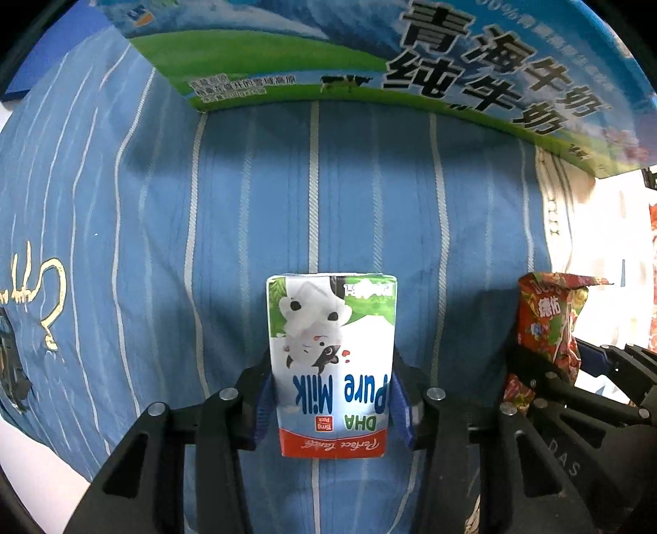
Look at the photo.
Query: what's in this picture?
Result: A small milk carton sits between black gripper jaws over a blue striped cloth, with a bigger printed box at the top and a red packet on the right.
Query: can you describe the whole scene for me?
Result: A blue cloth with pale stripes covers most of the view, and black gripper jaws reach in from the bottom around a small milk carton. A large blue and green box with chinese writing is at the top edge. On the right there's a shiny red packet by another black gripper-like device.
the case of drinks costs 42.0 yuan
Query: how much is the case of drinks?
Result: It costs 42.0 yuan.
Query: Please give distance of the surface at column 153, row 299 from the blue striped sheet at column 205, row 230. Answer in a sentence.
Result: The distance is about 1.9 inches.
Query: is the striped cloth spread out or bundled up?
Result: It's spread out.
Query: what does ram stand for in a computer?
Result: random access memory
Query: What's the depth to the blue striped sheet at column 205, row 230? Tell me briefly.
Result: Roughly 4.3 inches.
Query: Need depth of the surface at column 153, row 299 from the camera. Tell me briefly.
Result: 4.4 inches or so.
